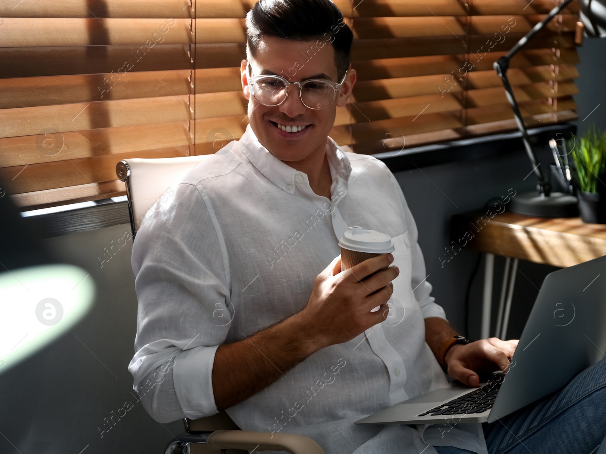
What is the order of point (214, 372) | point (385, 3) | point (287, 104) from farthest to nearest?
point (385, 3) > point (287, 104) > point (214, 372)

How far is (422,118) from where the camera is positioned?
2.15m

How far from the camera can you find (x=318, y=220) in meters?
1.23

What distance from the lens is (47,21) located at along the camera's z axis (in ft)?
4.14

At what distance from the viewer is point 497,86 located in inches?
93.2

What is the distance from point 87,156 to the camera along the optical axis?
1359 mm

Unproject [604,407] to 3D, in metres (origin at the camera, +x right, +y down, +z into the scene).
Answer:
(0.54, 0.32, 1.02)

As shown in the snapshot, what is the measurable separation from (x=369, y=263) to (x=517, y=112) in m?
1.39

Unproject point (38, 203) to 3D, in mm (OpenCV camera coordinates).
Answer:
(-591, -53, 1291)

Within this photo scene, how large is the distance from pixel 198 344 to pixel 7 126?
654 mm

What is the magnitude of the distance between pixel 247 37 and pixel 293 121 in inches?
8.4

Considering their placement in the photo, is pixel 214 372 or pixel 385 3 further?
pixel 385 3

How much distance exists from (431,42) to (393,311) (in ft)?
4.09

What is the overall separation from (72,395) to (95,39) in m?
0.84

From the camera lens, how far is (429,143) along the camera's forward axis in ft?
7.14

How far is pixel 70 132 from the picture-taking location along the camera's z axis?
4.35ft

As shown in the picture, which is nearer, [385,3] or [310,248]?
[310,248]

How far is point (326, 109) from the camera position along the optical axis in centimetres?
124

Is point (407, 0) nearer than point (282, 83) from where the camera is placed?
No

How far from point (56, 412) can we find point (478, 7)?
1.99m

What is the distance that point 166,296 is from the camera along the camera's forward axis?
102cm

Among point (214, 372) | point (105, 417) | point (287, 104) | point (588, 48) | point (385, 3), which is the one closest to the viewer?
point (214, 372)

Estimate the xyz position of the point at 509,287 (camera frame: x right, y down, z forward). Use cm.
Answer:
(86, 25, 241)
